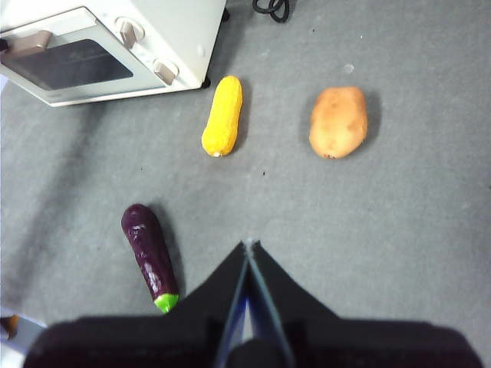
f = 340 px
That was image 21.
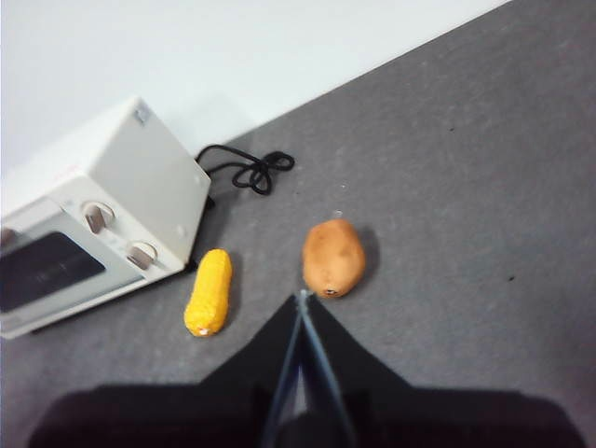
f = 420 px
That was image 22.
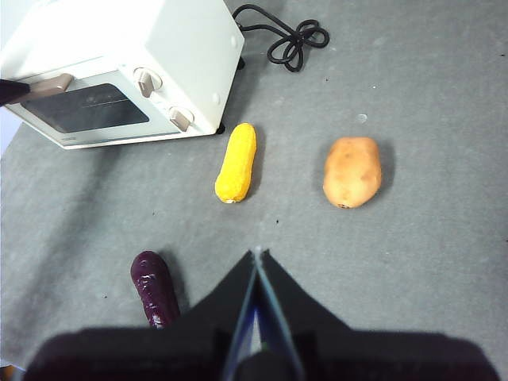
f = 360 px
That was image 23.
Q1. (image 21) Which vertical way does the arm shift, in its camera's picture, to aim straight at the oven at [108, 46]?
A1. up

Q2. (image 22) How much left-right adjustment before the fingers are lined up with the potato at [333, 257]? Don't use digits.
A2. right three centimetres

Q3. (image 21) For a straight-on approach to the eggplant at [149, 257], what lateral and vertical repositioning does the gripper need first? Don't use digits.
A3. left thirteen centimetres, down seventeen centimetres

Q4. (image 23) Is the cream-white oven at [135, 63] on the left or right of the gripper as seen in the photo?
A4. left

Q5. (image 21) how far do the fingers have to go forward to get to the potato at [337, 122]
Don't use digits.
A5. twenty-six centimetres

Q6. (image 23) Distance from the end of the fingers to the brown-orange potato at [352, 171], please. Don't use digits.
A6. twenty-eight centimetres

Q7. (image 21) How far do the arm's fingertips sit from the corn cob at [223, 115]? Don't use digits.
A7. thirty-six centimetres

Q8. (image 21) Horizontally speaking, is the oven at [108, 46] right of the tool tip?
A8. no

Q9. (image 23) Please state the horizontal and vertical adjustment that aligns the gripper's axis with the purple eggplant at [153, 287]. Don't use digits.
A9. left thirteen centimetres, down twenty-one centimetres

